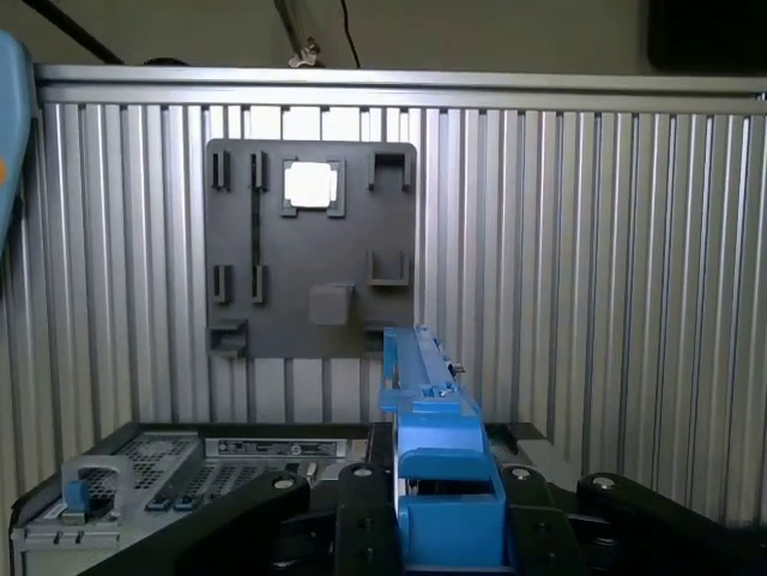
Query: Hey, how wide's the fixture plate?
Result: Approximately 207 mm
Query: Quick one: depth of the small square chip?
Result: Approximately 461 mm
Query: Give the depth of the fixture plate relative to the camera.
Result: Approximately 472 mm
